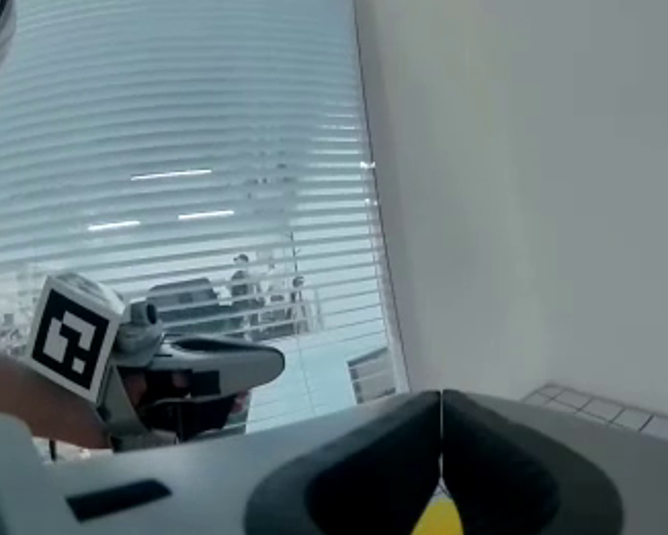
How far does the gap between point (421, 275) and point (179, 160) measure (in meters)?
0.418

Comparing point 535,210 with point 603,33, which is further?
point 535,210

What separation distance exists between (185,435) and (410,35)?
0.688m

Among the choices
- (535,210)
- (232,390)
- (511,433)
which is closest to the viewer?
(511,433)

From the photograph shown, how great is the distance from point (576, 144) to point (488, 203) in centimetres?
19.7

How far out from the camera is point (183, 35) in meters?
0.472

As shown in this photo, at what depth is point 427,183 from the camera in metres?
0.493

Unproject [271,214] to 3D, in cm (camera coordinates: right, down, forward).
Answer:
(-9.8, -8.1, 49.4)

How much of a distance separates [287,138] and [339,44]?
0.215 meters

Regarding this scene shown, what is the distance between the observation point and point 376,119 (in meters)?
0.481

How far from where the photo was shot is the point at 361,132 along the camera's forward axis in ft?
1.657

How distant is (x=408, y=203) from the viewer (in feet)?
1.588

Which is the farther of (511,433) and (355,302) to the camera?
(355,302)

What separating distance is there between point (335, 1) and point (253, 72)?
0.765ft

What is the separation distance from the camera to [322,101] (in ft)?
1.652

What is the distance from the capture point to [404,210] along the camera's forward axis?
48.2 centimetres

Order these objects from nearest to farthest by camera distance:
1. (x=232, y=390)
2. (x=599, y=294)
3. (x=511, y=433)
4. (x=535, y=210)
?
1. (x=511, y=433)
2. (x=232, y=390)
3. (x=599, y=294)
4. (x=535, y=210)

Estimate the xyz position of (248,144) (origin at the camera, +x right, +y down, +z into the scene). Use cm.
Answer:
(-14.1, -18.9, 48.8)

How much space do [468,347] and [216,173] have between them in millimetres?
494

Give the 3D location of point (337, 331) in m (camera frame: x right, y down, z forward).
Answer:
(0.003, 0.102, 0.507)

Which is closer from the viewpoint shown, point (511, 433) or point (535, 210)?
point (511, 433)

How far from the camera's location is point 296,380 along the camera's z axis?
0.490 metres

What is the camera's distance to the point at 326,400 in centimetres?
49.7
